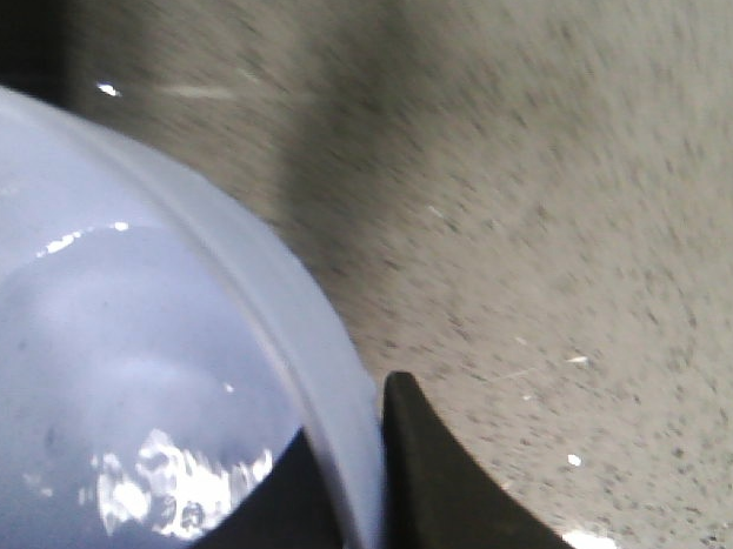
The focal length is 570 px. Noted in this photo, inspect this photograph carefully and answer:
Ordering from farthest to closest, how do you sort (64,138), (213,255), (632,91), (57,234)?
(632,91)
(57,234)
(64,138)
(213,255)

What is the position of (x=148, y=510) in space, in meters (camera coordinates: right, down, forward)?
(-0.056, 0.061, 0.152)

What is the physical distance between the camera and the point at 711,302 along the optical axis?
0.651 ft

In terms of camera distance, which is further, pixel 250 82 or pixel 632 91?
pixel 250 82

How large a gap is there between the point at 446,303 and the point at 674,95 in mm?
106

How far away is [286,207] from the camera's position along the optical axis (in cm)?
21.8

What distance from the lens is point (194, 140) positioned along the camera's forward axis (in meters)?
0.22

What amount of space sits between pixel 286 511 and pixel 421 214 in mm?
152

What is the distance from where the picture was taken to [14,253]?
0.458 ft

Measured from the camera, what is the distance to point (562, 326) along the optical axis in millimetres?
206

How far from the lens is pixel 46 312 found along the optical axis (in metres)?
0.15

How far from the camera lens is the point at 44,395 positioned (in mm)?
152

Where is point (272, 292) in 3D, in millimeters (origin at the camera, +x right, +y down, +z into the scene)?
(-14, 3, 87)

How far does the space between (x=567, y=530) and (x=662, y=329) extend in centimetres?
8.0

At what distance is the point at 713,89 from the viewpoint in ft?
0.64

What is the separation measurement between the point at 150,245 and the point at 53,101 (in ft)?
0.41

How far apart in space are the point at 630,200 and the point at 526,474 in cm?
10.5

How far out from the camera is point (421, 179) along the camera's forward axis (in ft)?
0.69

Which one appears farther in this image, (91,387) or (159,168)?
(91,387)

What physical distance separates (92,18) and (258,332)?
0.677 ft

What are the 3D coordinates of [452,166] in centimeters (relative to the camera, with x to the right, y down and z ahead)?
(3.1, -4.0, 20.9)

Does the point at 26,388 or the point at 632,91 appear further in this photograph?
the point at 632,91

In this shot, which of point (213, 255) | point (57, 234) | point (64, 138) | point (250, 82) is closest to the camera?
point (213, 255)
